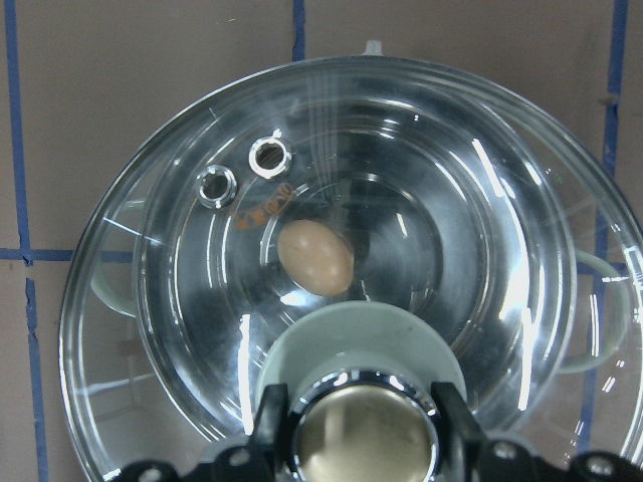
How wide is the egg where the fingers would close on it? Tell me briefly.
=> Around 2.3 in across.
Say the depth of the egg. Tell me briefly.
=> 12.1 in or so.
